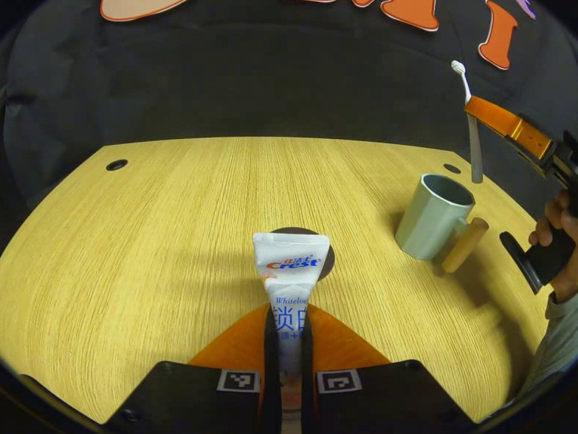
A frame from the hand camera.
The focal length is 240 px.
How much distance separates the camera from pixel x=235, y=238?
Options: 30.6cm | 57.2cm
30.6cm
I want to know how far pixel x=221, y=50 is from the camera.
Options: 39.5cm | 20.7cm
39.5cm
how far is it pixel x=230, y=146 to pixel x=370, y=150
Options: 103.7cm | 37.0cm | 61.9cm
37.0cm
How much is the distance from pixel x=206, y=127 to pixel x=221, y=50?
Options: 24.4cm | 52.1cm | 110.8cm | 11.5cm
24.4cm
Compute the depth of pixel x=136, y=159 in camera coordinates.
Options: 47.1cm | 81.6cm
47.1cm
What's the range from the camera to pixel x=206, y=127?
Options: 27.9cm | 40.0cm | 57.3cm
57.3cm
Has pixel x=230, y=146 got more than 100cm of space between it and the camera?
Options: Yes | No
No
